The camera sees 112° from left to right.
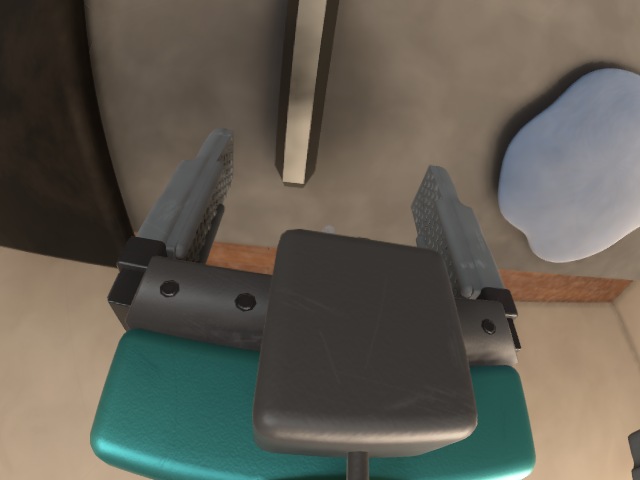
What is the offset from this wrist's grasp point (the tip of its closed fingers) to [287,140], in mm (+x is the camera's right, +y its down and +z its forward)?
(-22, -18, 12)

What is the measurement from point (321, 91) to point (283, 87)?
19 mm

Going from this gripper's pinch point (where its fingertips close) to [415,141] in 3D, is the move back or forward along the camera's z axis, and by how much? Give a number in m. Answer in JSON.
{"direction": "forward", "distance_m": 0.047}

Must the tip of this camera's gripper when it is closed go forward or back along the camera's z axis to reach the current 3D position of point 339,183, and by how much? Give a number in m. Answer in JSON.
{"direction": "forward", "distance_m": 0.073}

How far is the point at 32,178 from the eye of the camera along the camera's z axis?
0.186m

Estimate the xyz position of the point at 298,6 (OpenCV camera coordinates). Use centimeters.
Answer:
(-1.0, -10.4, 12.0)

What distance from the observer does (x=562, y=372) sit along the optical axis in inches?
50.61

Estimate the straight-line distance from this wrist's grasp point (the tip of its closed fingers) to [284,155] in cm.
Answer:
3.2

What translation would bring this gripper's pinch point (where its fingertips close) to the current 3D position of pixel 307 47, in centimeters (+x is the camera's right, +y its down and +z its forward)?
(-1.0, -5.5, -2.1)

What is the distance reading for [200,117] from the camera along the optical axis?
19.1cm

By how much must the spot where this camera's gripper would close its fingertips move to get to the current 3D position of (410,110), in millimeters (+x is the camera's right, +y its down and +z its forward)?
(51, -46, 31)

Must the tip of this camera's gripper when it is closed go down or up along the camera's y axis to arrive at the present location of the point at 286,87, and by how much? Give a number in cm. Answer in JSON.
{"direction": "up", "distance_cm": 4.2}

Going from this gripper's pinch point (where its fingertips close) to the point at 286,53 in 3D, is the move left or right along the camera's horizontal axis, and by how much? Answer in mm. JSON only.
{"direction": "left", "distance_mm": 21}

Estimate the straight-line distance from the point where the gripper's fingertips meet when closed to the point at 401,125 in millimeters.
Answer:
72

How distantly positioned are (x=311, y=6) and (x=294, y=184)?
103 mm

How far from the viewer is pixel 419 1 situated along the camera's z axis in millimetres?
137

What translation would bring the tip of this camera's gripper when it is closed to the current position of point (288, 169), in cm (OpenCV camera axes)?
(-2.2, -0.5, 2.4)

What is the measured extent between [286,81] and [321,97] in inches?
0.78

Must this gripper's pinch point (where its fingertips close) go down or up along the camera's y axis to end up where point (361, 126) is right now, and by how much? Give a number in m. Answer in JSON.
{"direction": "up", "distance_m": 0.037}

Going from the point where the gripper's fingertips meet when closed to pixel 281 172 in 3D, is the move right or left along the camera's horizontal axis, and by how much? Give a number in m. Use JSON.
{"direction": "left", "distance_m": 0.026}
